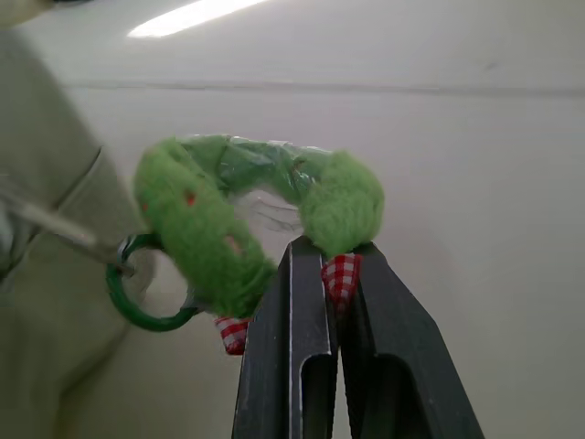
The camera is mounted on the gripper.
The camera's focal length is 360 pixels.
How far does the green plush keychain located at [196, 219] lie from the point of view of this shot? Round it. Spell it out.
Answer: Nine centimetres
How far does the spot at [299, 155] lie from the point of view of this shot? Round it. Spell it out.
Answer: Eleven centimetres
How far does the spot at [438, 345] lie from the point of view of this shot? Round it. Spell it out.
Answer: Six centimetres
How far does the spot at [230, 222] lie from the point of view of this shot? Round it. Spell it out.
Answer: Ten centimetres
